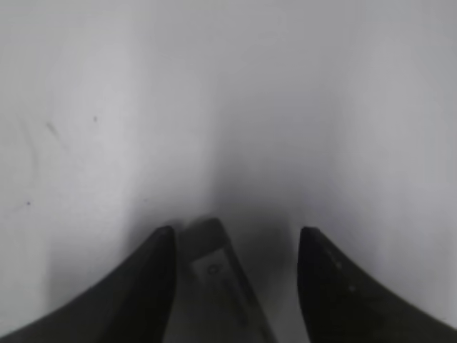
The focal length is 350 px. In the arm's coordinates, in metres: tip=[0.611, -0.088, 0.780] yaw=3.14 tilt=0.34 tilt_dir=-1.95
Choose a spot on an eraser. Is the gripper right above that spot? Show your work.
Eraser: pixel (215, 266)
Going straight down, the gripper lands at: (236, 262)
Error right in the picture ≈ -0.008 m
Error up in the picture ≈ -0.001 m
Picture right, in the arm's axes = (cos(yaw), sin(yaw)) = (cos(3.14), sin(3.14)) = (-1.000, 0.002)
Picture up, in the arm's axes = (-sin(yaw), cos(yaw)) = (-0.002, -1.000)
Move = error right × picture right + error up × picture up = -0.008 × (-1.000, 0.002) + (-0.001) × (-0.002, -1.000) = (0.008, 0.001) m
Target = tip + move = (0.611, -0.088) + (0.008, 0.001) = (0.619, -0.087) m
Distance to move = √(0.008² + 0.001²) = 0.008 m
Lined up (within 0.02 m)? 0.008 < 0.02, so yes
